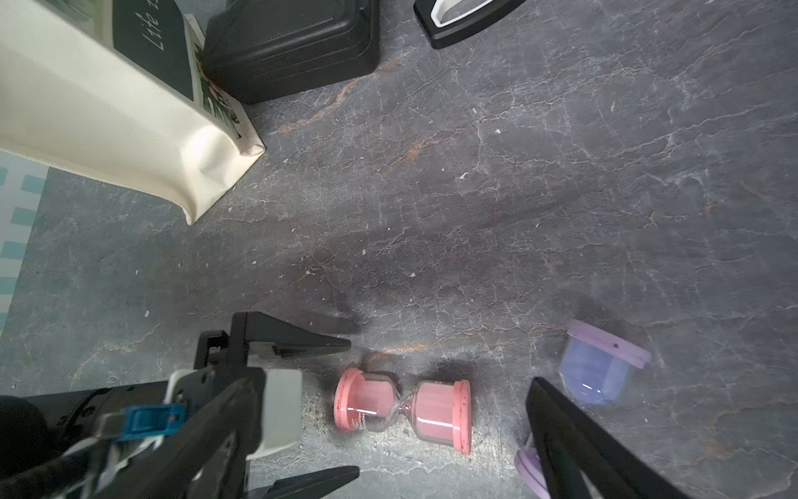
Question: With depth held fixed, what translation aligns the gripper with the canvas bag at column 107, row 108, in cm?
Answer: Left: 24.8 centimeters / up: 7.7 centimeters

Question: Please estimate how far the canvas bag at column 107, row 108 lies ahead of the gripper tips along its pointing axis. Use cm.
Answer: 19.7 centimeters

